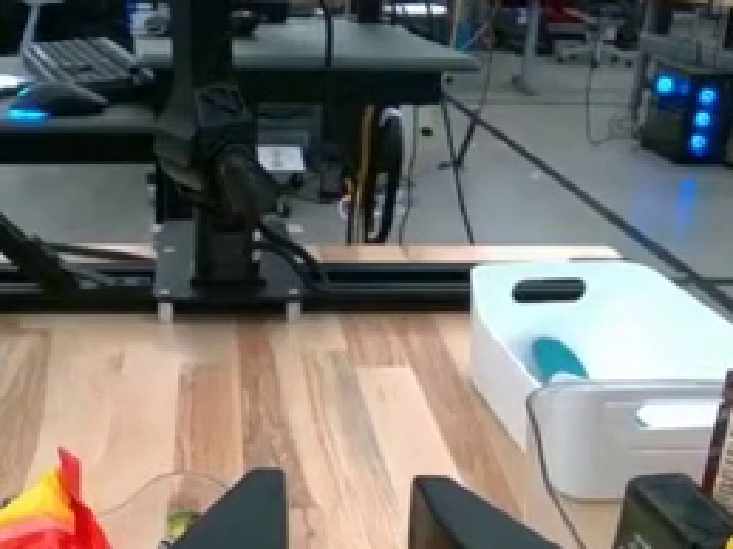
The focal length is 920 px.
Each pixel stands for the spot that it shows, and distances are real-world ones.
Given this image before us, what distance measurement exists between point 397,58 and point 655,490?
103.0 cm

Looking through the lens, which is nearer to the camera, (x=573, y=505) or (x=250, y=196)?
(x=573, y=505)

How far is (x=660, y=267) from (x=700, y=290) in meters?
0.204

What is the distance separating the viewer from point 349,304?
2.647ft

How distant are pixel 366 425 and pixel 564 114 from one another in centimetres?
538.3

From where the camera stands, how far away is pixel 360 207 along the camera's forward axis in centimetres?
171.0

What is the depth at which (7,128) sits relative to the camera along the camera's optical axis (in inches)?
44.89

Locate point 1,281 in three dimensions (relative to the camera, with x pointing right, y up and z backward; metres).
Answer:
(-0.316, -0.006, -0.771)

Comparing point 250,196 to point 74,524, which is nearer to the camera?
point 74,524

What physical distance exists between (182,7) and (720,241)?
11.831ft

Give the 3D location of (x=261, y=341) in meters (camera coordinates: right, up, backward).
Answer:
(-0.085, -0.054, -0.735)

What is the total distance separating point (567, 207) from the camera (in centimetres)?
426.0

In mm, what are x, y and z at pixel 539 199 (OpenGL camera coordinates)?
(767, 328, -4319)

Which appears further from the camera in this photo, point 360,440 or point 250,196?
point 250,196

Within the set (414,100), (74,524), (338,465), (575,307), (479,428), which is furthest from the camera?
(414,100)

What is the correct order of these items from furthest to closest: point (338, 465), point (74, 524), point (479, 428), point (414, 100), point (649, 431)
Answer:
1. point (414, 100)
2. point (479, 428)
3. point (338, 465)
4. point (649, 431)
5. point (74, 524)

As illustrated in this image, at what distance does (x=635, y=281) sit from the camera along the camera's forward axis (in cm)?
71.4

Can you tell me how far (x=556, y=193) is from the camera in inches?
174.76

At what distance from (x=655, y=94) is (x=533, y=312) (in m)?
4.781

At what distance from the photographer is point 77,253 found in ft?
2.753

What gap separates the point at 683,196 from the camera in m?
4.519

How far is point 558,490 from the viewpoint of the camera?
0.558 m

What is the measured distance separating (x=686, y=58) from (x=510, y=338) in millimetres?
4915
